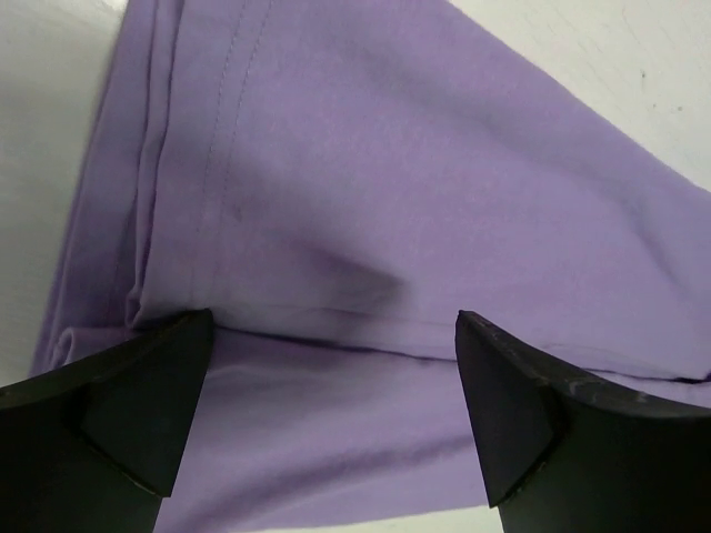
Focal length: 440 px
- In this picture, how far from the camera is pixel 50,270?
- 12.7 centimeters
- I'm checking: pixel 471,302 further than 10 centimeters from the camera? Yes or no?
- yes
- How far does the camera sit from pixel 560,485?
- 7.5 centimeters
